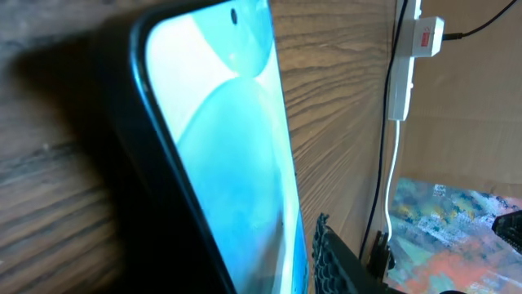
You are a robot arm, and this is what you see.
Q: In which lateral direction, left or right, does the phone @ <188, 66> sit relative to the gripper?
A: left
